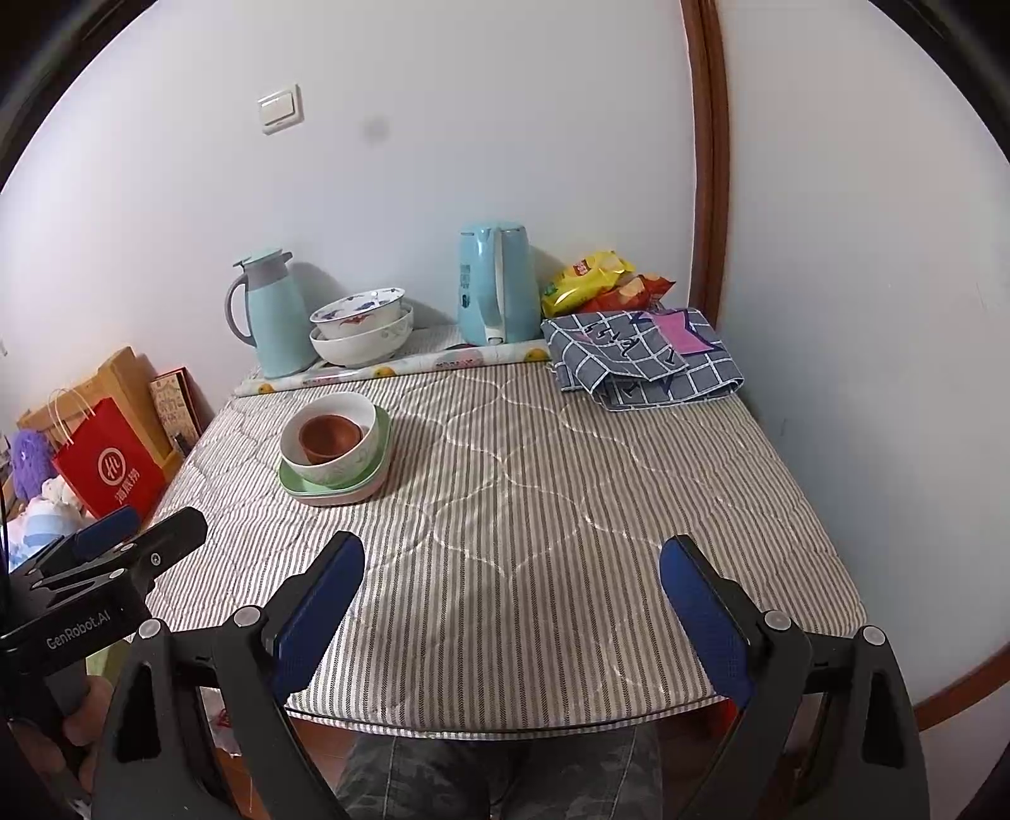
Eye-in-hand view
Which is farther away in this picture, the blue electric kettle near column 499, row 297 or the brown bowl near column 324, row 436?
Farther: the blue electric kettle
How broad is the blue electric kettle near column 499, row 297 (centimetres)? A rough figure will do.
It's about 12 cm across.
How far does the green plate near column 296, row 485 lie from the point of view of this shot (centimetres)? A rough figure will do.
It's roughly 39 cm from the lens.
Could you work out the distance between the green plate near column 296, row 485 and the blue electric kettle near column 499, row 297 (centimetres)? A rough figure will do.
40 cm
